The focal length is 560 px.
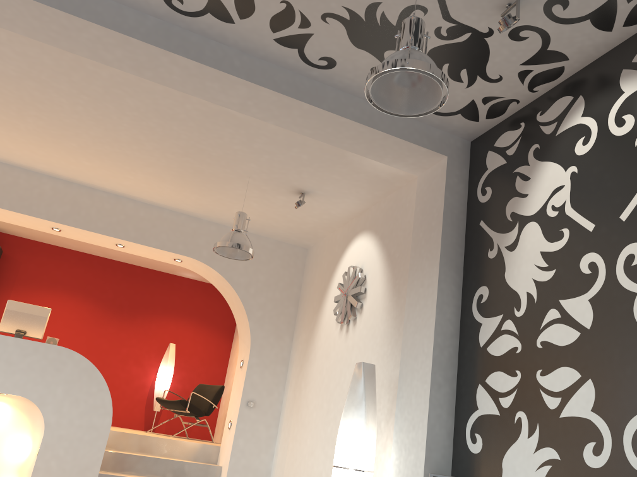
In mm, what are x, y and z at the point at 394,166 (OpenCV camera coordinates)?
(598, -570, 4415)

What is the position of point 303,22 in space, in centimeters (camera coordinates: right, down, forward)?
(-9, -129, 335)

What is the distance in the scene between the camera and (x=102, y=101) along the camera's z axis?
453 centimetres

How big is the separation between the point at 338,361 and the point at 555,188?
287 centimetres

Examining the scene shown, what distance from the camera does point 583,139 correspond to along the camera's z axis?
3.20 meters

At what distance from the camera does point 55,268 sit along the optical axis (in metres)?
8.72

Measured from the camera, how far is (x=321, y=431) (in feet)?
17.6

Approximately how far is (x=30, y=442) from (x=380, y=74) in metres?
5.48

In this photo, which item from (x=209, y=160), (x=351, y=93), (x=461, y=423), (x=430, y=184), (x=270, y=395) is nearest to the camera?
(x=461, y=423)

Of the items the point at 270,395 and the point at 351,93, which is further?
the point at 270,395

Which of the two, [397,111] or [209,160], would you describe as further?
[209,160]

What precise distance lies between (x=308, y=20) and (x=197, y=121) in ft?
5.32

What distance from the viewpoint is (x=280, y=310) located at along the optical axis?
6823 mm

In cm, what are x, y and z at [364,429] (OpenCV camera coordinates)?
(32, 131, 385)

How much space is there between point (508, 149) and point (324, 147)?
60.7 inches

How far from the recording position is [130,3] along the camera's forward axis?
341 centimetres

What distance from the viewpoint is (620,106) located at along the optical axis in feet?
9.86

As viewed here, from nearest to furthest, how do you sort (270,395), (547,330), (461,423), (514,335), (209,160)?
(547,330) < (514,335) < (461,423) < (209,160) < (270,395)

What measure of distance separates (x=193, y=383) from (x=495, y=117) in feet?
22.6

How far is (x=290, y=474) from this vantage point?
577 centimetres

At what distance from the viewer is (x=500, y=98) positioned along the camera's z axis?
3747 mm

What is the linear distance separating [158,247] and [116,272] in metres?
3.03
